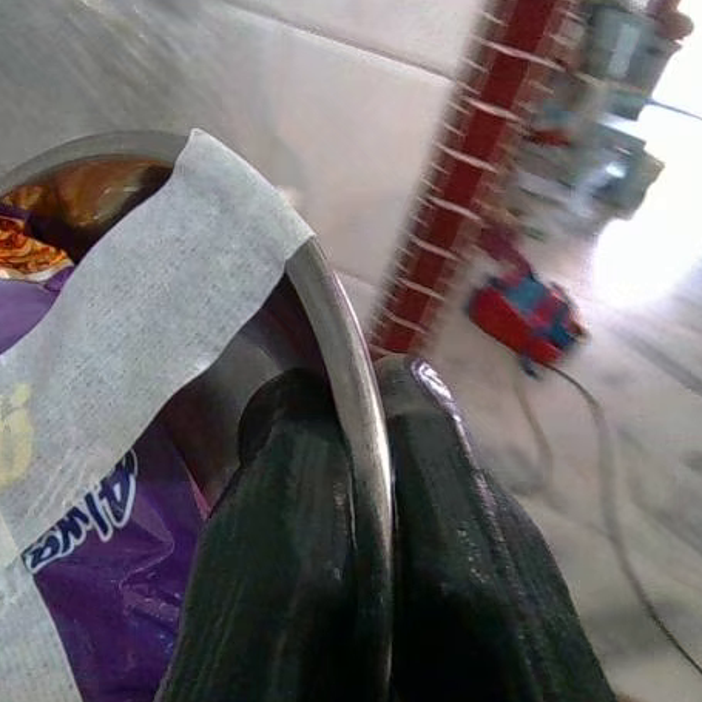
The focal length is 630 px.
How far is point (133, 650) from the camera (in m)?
0.088
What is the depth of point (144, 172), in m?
0.117
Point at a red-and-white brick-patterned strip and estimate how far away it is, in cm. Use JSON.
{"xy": [506, 64], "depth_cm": 54.4}
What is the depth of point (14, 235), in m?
0.134
